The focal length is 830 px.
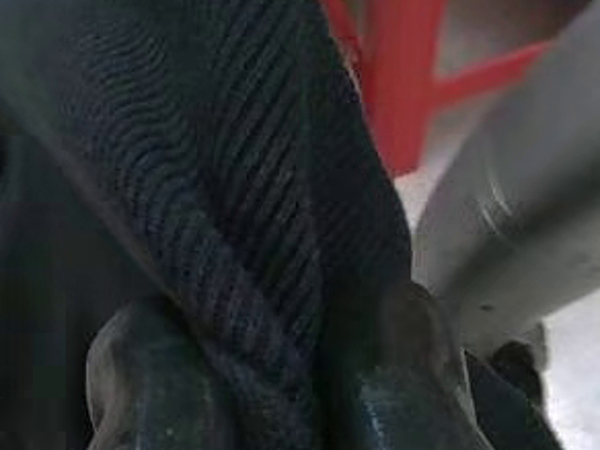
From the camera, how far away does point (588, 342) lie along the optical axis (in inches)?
34.92

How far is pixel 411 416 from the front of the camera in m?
0.064

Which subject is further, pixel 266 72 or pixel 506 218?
pixel 506 218

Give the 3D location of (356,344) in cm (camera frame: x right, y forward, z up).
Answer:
(0.5, 7.2, -1.0)

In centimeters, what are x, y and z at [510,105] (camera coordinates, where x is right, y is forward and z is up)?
(8.9, 37.2, 5.0)

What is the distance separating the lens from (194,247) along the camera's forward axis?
0.076 meters

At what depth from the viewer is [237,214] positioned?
0.252 feet

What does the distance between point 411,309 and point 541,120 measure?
0.954ft

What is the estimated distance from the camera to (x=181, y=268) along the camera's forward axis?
7.5cm

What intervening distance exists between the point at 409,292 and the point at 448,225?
1.081 ft

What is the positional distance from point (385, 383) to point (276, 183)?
2.2cm

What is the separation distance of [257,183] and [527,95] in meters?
0.305

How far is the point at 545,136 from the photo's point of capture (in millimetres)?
349

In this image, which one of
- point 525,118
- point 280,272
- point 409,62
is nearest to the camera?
point 280,272

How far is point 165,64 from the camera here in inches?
3.42

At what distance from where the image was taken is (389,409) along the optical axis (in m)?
0.065

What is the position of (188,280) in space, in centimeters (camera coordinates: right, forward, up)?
(-1.0, 7.4, -0.5)

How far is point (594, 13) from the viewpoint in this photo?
1.110 feet

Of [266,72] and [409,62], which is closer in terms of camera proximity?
[266,72]

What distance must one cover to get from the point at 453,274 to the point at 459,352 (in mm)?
335

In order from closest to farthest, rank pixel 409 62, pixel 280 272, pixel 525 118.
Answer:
pixel 280 272, pixel 525 118, pixel 409 62
